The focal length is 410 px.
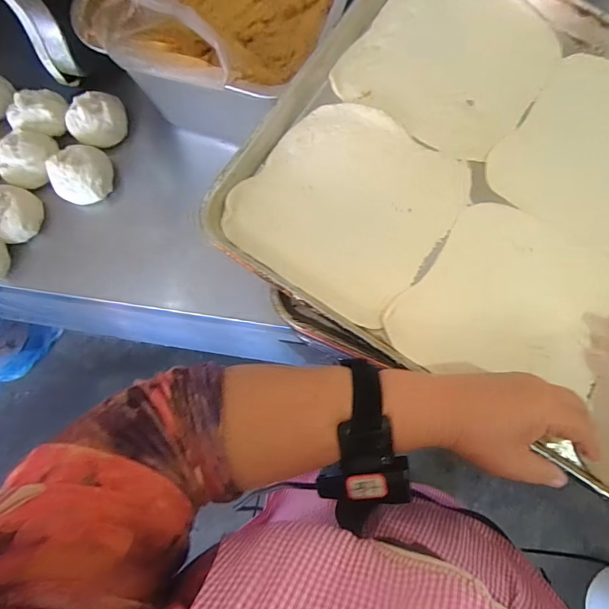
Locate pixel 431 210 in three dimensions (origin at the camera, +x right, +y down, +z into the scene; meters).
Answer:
(0.125, -0.090, 0.389)

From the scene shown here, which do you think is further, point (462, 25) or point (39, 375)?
point (39, 375)

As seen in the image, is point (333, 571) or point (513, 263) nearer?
point (333, 571)

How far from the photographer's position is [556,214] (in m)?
0.37

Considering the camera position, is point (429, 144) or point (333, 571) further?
point (429, 144)

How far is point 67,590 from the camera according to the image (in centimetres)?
17.6

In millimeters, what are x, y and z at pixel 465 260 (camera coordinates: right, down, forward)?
(155, -41, 375)

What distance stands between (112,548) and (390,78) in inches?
17.44

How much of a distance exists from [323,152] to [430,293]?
0.576 ft

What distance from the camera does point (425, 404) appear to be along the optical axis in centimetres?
27.0

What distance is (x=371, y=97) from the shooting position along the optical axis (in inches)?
16.53

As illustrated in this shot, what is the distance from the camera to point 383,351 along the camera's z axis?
33.9 centimetres

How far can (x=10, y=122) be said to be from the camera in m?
0.63

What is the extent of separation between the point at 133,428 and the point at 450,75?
42.3 cm

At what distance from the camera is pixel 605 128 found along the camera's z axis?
0.38 metres

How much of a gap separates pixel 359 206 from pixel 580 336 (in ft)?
0.79

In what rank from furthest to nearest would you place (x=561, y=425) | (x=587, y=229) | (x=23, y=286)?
(x=23, y=286) > (x=587, y=229) > (x=561, y=425)

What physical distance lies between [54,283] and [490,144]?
58.8 centimetres

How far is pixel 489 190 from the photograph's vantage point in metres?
0.39

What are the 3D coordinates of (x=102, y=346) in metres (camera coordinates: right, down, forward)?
(-0.630, 0.142, 1.440)

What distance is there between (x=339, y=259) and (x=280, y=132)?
0.14 metres

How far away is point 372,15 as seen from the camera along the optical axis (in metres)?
0.45

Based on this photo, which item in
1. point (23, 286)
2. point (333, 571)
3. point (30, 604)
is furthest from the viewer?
point (23, 286)
